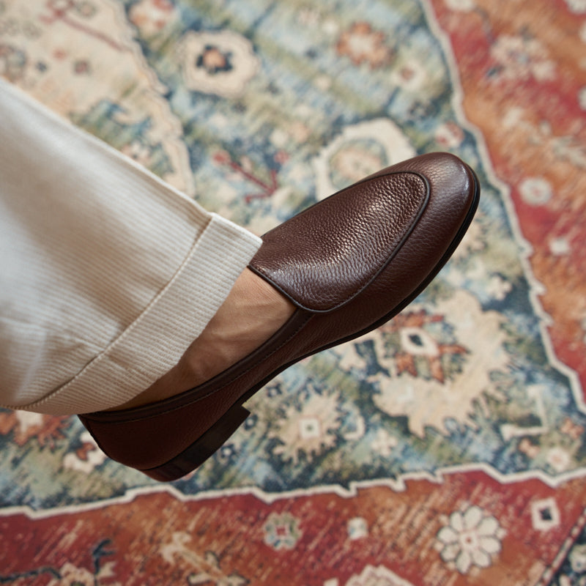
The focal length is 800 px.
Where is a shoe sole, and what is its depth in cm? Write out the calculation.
Pixel: (240, 412)
Opposite edges: (155, 479), (477, 204)
Size in the image = sqrt((477 - 155)**2 + (479 - 204)**2) = 423 px
True size ~ 25.9 cm
Distance = focal length * true size / size in the image = 800 * 25.9 / 423 = 49.0 cm
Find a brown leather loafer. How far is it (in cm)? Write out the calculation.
Pixel: (326, 294)
Opposite edges: (127, 464), (464, 165)
Size in the image = sqrt((464 - 127)**2 + (464 - 165)**2) = 451 px
True size ~ 27.7 cm
Distance = focal length * true size / size in the image = 800 * 27.7 / 451 = 49.1 cm
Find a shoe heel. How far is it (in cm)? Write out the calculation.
Pixel: (201, 447)
Opposite edges: (155, 480), (247, 410)
Size in the image = sqrt((247 - 155)**2 + (480 - 410)**2) = 116 px
True size ~ 7.0 cm
Distance = focal length * true size / size in the image = 800 * 7.0 / 116 = 48.3 cm
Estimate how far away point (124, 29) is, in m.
0.644
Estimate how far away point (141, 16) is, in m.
0.649
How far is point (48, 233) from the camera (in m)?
0.361
